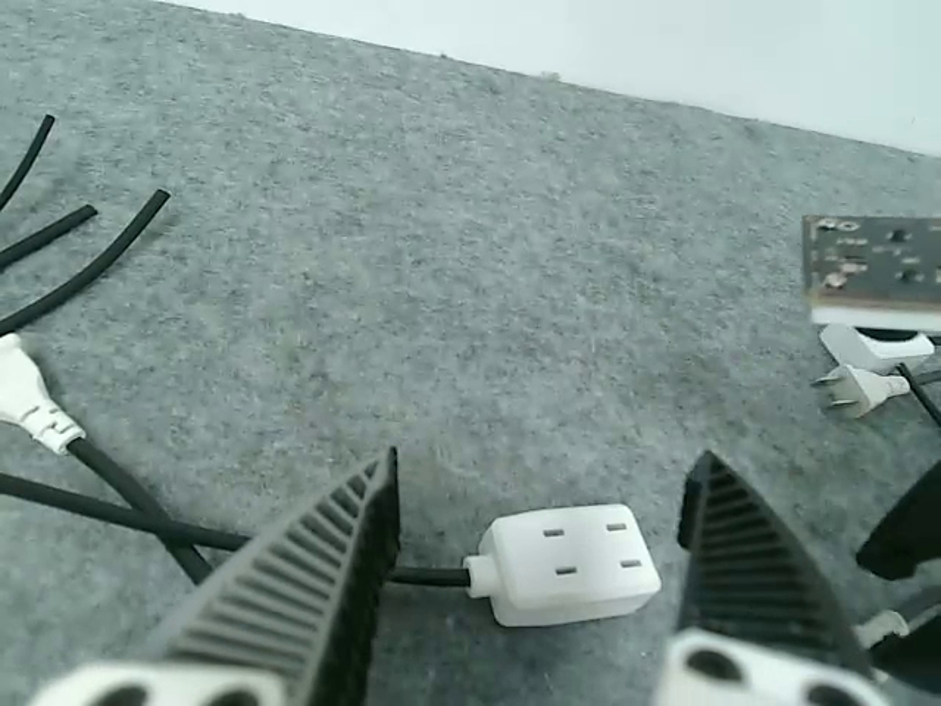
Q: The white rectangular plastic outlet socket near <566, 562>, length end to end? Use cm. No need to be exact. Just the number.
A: 5
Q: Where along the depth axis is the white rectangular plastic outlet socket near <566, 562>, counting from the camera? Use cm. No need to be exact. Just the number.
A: 19
